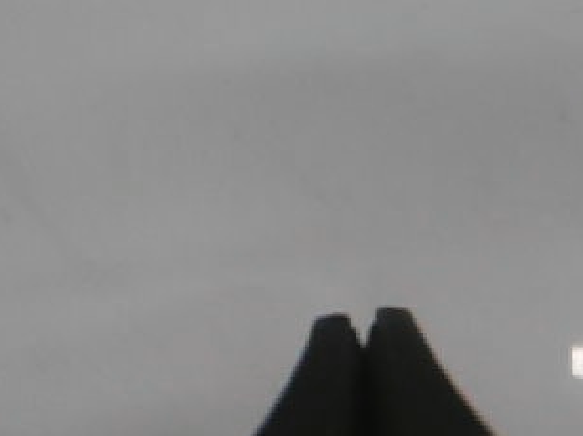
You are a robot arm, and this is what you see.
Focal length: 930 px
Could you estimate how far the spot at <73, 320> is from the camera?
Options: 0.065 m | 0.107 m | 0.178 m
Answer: 0.178 m
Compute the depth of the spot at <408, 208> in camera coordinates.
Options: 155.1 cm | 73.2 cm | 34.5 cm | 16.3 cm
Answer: 16.3 cm
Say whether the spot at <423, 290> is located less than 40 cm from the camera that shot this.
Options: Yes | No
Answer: Yes
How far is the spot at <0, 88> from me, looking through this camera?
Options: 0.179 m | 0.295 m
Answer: 0.179 m
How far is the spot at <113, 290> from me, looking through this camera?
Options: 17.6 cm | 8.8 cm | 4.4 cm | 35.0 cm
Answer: 17.6 cm
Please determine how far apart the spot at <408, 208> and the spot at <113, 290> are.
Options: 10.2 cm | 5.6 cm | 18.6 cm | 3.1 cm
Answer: 5.6 cm
